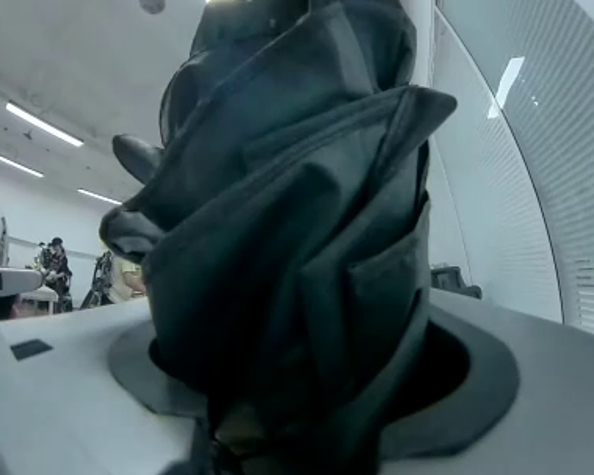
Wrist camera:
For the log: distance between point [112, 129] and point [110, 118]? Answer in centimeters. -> 32.8 centimeters
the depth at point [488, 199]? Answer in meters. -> 0.976 meters
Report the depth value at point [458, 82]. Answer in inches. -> 34.7 inches
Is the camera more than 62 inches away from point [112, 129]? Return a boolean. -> true
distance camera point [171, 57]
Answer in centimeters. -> 212.0 centimeters
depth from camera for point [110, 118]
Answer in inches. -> 118.8 inches
